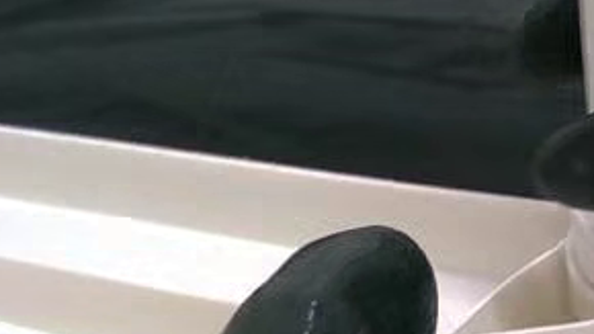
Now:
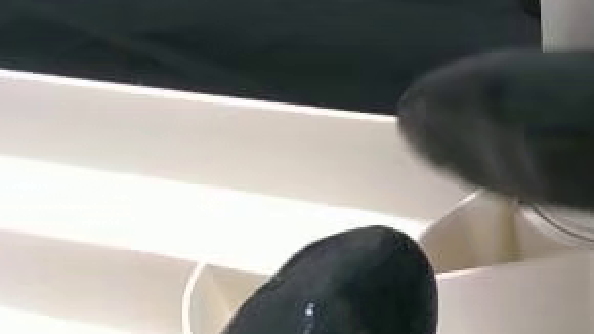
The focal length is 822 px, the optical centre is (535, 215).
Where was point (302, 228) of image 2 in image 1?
hidden
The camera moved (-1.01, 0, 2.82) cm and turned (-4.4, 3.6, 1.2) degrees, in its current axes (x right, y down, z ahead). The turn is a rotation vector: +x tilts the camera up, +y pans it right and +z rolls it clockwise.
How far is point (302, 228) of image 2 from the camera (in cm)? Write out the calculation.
Match in image 1: hidden, so can't triangulate
Depth ≈ 22.6 cm
